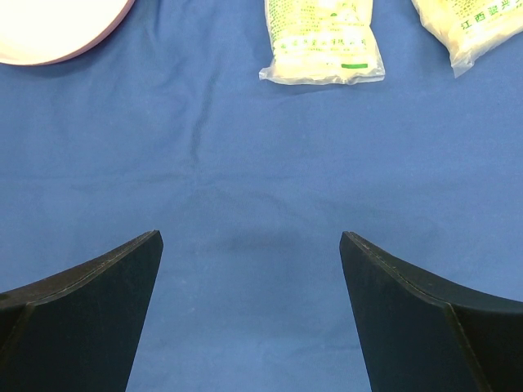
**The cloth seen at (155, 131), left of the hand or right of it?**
left

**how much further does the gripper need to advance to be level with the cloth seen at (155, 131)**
approximately 13.0cm

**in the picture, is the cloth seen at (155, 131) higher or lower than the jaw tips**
higher

